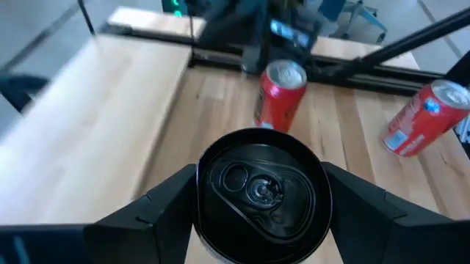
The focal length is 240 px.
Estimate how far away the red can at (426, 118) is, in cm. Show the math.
True span ~ 6.5 cm
Edges: (411, 99), (440, 134)
Span in pixels = sqrt((440 - 411)**2 + (134 - 99)**2) = 45 px
Distance from the camera = focal length * true span / span in pixels = 240 * 6.5 / 45 = 34.7 cm
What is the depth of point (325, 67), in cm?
49.9
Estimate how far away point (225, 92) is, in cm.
46.1
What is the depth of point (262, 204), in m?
0.087
